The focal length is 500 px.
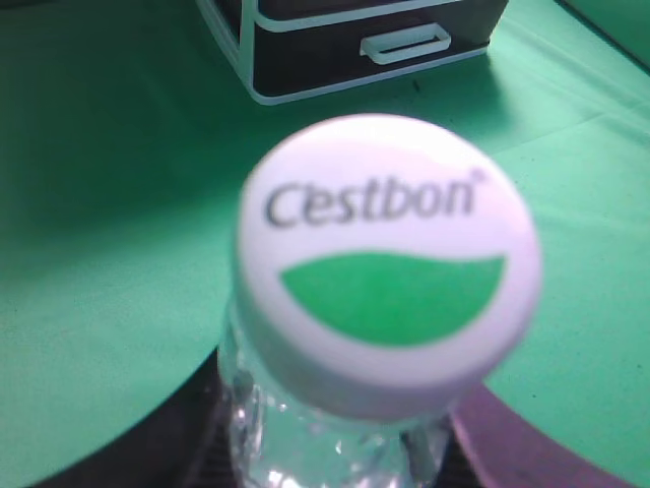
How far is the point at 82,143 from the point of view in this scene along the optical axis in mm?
479

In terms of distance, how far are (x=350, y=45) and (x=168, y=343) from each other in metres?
0.355

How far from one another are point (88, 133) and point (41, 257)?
139 millimetres

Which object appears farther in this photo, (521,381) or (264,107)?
(264,107)

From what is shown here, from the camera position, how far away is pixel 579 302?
47.3 centimetres

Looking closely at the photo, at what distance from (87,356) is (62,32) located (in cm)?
37.9

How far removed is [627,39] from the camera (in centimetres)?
71.6

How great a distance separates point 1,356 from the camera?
1.192 feet

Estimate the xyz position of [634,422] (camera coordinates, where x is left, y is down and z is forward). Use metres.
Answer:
(-0.255, 0.161, 0.415)

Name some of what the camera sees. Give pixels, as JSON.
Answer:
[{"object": "clear water bottle", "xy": [335, 447]}]

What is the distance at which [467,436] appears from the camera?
73 mm

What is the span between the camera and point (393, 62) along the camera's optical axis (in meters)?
0.593

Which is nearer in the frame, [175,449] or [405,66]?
[175,449]

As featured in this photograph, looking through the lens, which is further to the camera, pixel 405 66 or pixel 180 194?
pixel 405 66

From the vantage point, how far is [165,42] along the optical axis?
578 millimetres

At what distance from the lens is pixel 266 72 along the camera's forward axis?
0.520 m

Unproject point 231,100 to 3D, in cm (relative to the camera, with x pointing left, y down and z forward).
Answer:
(10.3, -13.9, 54.6)

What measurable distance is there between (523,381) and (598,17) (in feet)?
1.933
